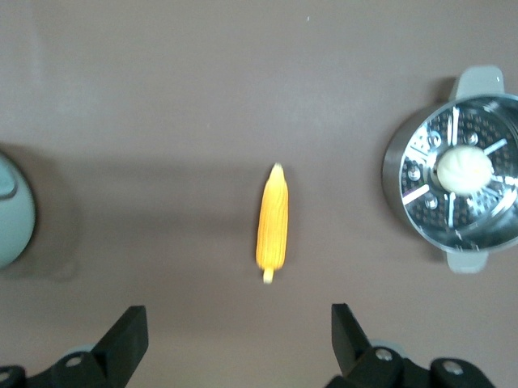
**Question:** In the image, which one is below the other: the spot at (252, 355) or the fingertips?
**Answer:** the spot at (252, 355)

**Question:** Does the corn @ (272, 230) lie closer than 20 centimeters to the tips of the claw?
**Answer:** nope

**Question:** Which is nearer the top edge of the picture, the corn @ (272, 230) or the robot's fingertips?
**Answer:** the corn @ (272, 230)

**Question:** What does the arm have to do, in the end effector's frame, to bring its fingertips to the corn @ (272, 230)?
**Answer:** 3.3 centimeters right, 4.2 centimeters down, 36.0 centimeters forward

